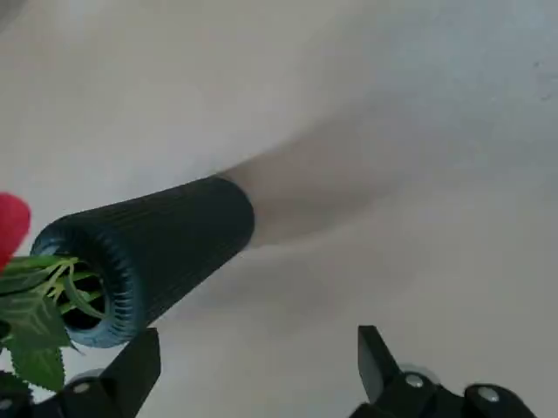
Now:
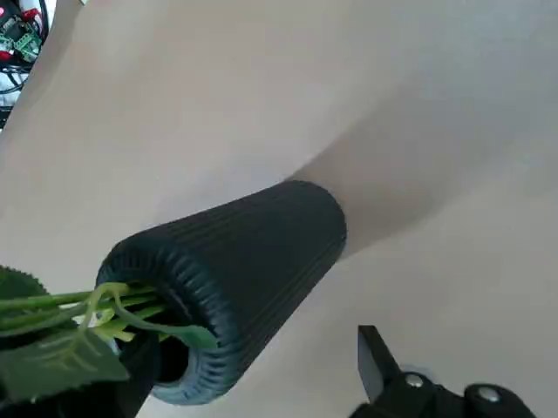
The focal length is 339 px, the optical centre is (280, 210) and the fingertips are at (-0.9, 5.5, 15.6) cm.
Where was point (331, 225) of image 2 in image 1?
[240, 223]
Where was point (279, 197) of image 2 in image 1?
[197, 193]
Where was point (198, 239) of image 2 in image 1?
[121, 225]
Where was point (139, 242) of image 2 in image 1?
[74, 222]
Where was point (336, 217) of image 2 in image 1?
[246, 216]
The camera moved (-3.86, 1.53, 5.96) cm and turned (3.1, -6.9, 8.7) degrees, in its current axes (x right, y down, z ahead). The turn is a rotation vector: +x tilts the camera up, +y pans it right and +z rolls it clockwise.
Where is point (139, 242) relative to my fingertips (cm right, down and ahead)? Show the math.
In image 1: (74, 222)
Lens distortion: too large to triangulate
Depth by eye: about 16.2 cm
Right of the camera = (x - centre x) * depth / focal length = (139 - 280) * 16.2 / 339 = -6.7 cm
Down from the camera = (y - centre y) * depth / focal length = (242 - 210) * 16.2 / 339 = 1.5 cm
Offset = (right, down, depth) - fingertips = (-6.7, 1.5, 16.2) - (-0.9, 5.5, 15.6) = (-5.8, -4.0, 0.6) cm
Would closing now pinch that exact spot? no
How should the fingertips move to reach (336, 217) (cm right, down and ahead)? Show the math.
In image 1: (246, 216)
Lens distortion: small
Without the rotation = (246, 216) rotated by (-3.1, 6.9, -8.7) degrees = (289, 236)
Disparity in x = 289 - 336 = -47 px
Pixels from centre = 289 - 280 = 9 px
Depth = (focal length * move right - pixels from centre * move ahead) / disparity = (339 * (-3.86) - 9 * 5.96) / (-47) = (-1308.54 - 53.64) / (-47) = -1362.18 / (-47) = 29.0 cm
Right of the camera = (x - centre x) * depth / focal length = (336 - 280) * 29.0 / 339 = 4.8 cm
Down from the camera = (y - centre y) * depth / focal length = (217 - 210) * 29.0 / 339 = 0.6 cm
Offset = (right, down, depth) - fingertips = (4.8, 0.6, 29.0) - (-0.9, 5.5, 15.6) = (5.7, -4.9, 13.4) cm
Would closing now pinch that exact spot? no
